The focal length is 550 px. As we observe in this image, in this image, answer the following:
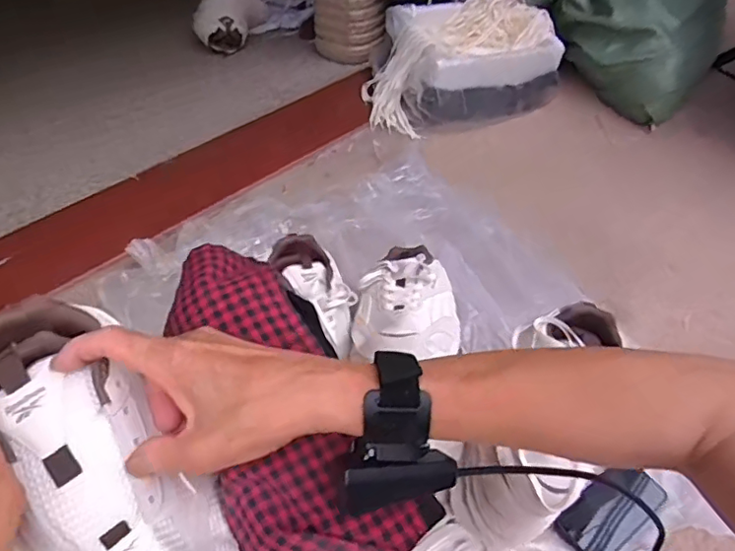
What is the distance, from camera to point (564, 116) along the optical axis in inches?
49.89

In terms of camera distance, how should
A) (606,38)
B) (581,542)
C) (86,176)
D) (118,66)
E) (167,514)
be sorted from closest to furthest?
(167,514)
(581,542)
(86,176)
(606,38)
(118,66)

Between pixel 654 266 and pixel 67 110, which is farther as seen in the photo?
pixel 67 110

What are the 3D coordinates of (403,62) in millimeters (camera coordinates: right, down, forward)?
(81, -476, 1225)

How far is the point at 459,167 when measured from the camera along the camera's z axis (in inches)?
46.99

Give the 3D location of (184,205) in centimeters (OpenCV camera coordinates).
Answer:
(-38.5, -14.8, 116.0)

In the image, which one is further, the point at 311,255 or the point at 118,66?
the point at 118,66

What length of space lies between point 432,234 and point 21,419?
74.5 centimetres

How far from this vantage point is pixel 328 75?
4.688 ft

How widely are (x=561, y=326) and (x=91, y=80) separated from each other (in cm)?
139.9

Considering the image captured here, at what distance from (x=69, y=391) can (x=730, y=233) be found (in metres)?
1.12

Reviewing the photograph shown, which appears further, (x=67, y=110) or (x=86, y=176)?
(x=67, y=110)

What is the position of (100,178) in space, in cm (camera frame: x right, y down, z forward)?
(-55.0, -20.0, 113.4)

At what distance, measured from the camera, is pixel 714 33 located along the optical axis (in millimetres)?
1242

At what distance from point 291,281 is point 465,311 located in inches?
11.03

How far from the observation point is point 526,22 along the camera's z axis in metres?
1.26

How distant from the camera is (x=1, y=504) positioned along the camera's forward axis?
268 mm

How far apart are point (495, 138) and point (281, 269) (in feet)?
2.14

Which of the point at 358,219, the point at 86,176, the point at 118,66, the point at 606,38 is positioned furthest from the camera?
the point at 118,66

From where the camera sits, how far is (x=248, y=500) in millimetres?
362

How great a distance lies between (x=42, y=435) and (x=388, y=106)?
107.2cm

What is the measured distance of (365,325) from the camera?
79.1cm

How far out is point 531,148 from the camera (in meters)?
1.20
